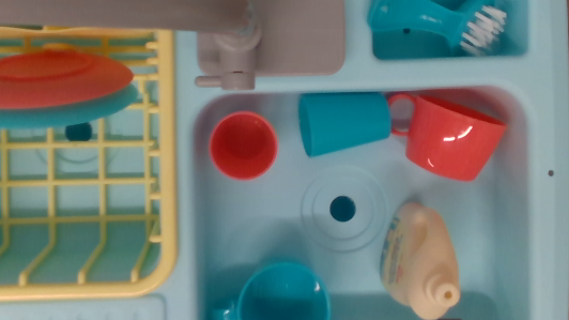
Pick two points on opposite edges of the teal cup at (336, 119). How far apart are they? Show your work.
Physical size ≈ 5.7 cm
Endpoints: (300, 127), (388, 109)
Apparent size = √((388 - 300)² + (127 - 109)²) = 90 px
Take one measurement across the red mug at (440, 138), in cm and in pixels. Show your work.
Physical size ≈ 4.4 cm
Endpoints: (430, 171), (452, 104)
Apparent size = √((452 - 430)² + (171 - 104)²) = 71 px
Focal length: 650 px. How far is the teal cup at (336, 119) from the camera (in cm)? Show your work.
Distance from the camera = focal length × physical size / apparent size = 650 × 5.7 / 90 = 41.2 cm
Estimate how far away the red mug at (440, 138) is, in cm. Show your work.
Distance from the camera = focal length × physical size / apparent size = 650 × 4.4 / 71 = 40.3 cm
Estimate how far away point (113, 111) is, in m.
0.34
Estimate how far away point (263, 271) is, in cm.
42.8
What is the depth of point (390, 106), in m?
0.44
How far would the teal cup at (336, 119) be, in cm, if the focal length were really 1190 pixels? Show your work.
Distance from the camera = focal length × physical size / apparent size = 1190 × 5.7 / 90 = 75.4 cm
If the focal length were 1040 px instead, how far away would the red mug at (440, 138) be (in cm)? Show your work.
Distance from the camera = focal length × physical size / apparent size = 1040 × 4.4 / 71 = 64.5 cm
